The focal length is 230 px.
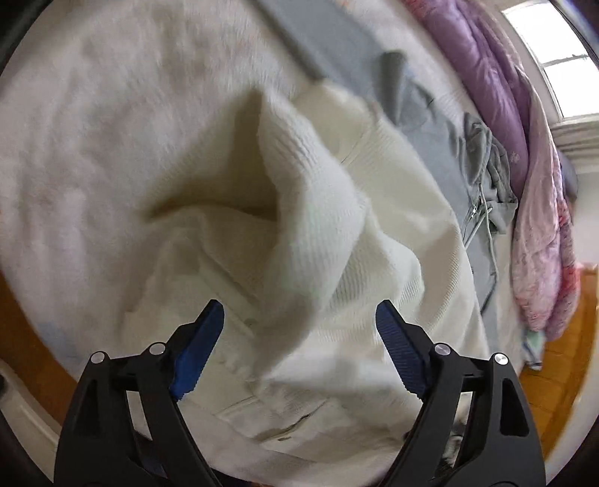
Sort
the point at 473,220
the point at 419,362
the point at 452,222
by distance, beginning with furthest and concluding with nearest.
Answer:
the point at 473,220
the point at 452,222
the point at 419,362

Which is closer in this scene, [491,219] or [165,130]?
[165,130]

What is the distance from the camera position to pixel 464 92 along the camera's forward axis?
0.35 metres

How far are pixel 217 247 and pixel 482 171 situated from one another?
0.47 metres

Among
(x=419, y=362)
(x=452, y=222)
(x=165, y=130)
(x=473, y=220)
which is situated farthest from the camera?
(x=473, y=220)

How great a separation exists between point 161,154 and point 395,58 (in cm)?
32.7

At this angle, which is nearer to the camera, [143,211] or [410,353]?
[410,353]

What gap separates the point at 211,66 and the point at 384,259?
223 mm

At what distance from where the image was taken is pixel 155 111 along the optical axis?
0.464ft

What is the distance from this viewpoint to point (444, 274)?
0.669 ft

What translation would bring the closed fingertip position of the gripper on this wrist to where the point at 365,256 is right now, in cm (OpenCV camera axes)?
(4.7, -2.6, 2.7)

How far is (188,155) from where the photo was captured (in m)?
0.16

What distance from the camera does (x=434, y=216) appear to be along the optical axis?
20.6 centimetres

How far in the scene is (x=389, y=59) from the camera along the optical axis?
0.23 m

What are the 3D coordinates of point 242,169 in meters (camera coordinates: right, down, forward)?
(-0.045, -0.058, 0.174)

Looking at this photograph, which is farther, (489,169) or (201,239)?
(489,169)

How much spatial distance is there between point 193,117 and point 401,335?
0.21 meters

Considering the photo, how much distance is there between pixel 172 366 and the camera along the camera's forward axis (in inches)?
2.47

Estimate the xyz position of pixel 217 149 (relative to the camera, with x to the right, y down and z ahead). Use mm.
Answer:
(-66, -76, 167)

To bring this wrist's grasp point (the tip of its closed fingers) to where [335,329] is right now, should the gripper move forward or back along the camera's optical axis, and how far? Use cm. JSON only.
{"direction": "forward", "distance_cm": 3.8}

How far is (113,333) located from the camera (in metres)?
0.15

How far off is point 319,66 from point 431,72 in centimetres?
28.7

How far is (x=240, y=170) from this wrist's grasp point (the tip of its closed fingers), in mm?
112

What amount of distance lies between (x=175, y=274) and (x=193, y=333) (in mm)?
96

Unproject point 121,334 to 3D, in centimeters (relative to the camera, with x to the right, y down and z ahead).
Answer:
(-15.8, 8.2, 14.8)

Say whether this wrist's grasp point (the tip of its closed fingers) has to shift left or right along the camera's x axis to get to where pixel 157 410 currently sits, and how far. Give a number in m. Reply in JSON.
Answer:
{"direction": "left", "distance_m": 0.038}

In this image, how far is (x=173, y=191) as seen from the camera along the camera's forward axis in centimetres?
16.3
